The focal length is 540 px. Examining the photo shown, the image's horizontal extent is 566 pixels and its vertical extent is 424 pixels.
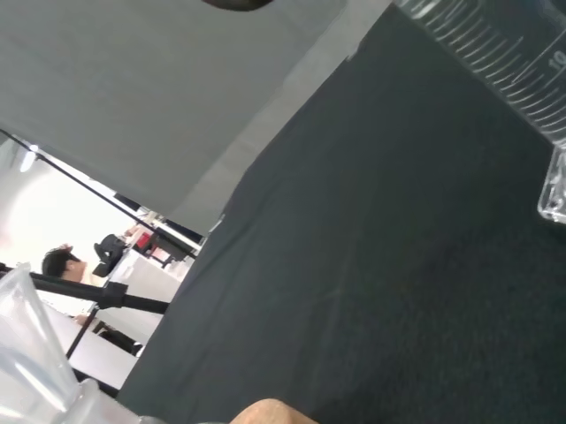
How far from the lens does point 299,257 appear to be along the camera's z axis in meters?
0.39

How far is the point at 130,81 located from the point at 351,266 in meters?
1.69

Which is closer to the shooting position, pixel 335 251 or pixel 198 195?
pixel 335 251

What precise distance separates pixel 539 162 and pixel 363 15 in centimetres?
152.5

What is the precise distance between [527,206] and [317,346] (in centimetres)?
12.6

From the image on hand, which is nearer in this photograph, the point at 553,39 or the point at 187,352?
the point at 553,39

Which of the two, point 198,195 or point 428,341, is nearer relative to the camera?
point 428,341

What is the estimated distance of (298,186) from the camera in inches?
21.40

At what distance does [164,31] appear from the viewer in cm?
166.2

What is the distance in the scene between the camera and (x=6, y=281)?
16.5cm

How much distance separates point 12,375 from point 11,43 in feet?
6.39

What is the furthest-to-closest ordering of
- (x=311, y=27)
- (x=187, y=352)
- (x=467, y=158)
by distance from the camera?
(x=311, y=27) → (x=187, y=352) → (x=467, y=158)

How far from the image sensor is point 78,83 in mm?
1873

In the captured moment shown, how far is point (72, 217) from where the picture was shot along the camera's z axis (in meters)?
6.48

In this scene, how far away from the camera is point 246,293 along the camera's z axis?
456 millimetres

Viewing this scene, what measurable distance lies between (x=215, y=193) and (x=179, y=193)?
15.2 centimetres

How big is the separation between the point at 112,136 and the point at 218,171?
41.1cm

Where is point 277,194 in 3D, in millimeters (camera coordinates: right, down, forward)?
(-9, -21, 610)

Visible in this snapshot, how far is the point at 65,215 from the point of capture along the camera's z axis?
646.0 centimetres

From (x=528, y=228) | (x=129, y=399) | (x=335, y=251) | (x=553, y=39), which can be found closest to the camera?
(x=553, y=39)

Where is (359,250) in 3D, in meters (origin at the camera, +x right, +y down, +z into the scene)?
(0.042, 0.021, 0.307)

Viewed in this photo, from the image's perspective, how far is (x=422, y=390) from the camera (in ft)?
0.61

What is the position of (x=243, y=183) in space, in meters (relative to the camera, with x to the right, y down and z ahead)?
(-0.071, -0.051, 0.925)
